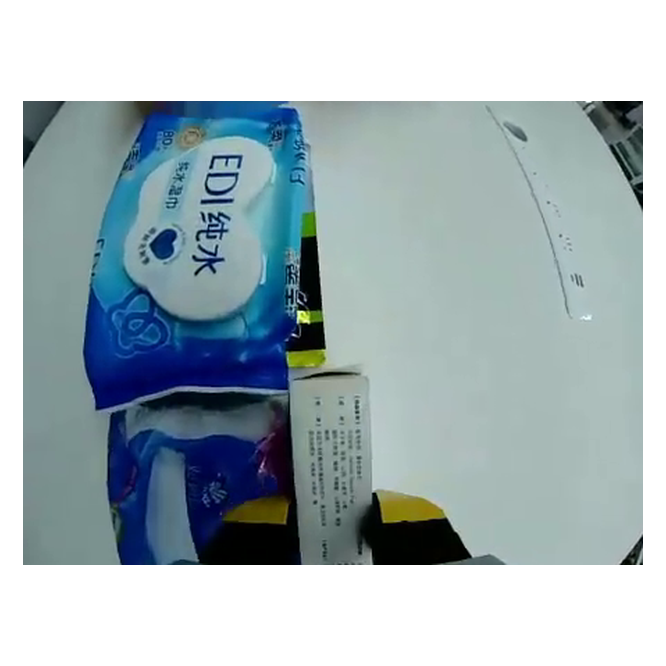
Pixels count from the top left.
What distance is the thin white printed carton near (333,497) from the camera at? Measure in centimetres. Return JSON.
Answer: {"answer_cm": 9.7}
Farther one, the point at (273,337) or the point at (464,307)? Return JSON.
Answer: {"answer": "point at (464,307)"}
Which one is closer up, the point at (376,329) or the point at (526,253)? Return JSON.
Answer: {"answer": "point at (376,329)"}
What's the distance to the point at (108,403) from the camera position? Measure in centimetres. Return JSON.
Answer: {"answer_cm": 10.3}
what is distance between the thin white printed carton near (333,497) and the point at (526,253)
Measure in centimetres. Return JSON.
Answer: {"answer_cm": 25.2}
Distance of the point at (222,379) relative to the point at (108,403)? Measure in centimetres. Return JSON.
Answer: {"answer_cm": 6.0}
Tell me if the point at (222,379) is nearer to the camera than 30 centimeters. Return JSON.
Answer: {"answer": true}
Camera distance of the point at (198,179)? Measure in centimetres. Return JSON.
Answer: {"answer_cm": 13.0}
